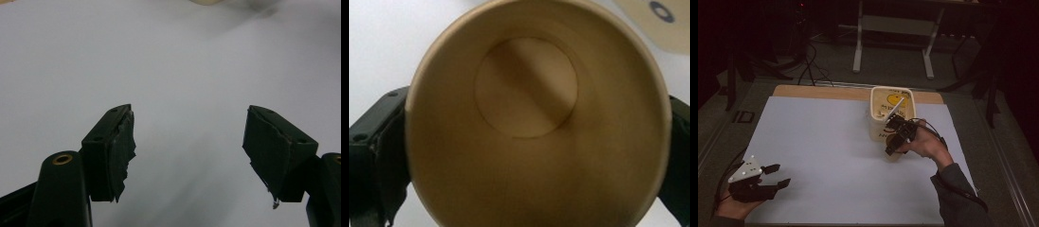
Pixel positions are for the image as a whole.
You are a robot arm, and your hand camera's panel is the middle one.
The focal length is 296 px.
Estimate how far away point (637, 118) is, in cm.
8.6
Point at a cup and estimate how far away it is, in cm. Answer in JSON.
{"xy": [534, 132], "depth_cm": 16.6}
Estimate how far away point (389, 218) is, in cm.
7.3
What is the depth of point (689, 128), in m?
0.074
